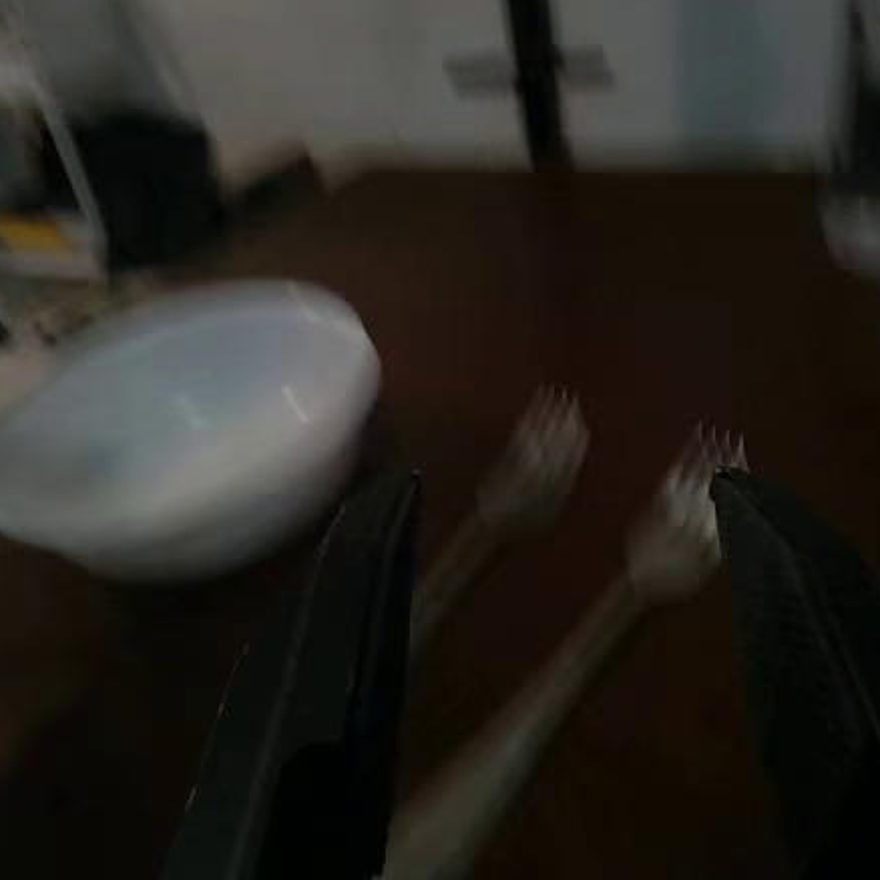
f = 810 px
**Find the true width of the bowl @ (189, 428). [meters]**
0.143 m wide.

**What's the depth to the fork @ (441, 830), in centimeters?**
Roughly 19.0 cm.

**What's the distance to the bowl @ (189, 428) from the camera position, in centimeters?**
Around 34.8 cm.

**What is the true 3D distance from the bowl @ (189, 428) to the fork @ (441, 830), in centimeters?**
It comes to 21.3 cm.

